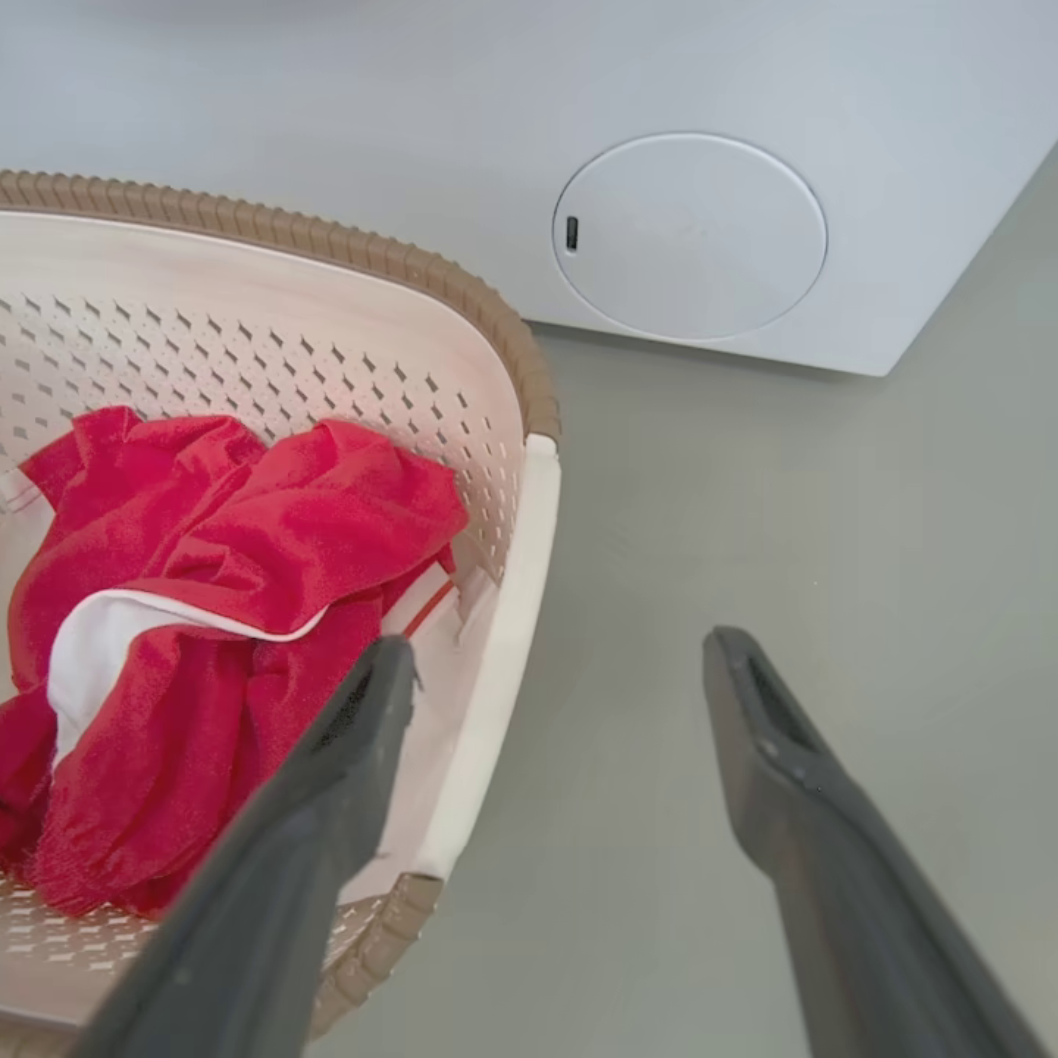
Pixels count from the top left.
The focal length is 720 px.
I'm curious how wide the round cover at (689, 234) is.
Approx. 10.5 cm
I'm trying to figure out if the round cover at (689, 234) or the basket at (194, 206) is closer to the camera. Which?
The basket
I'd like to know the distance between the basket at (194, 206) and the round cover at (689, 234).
Approx. 17.6 cm
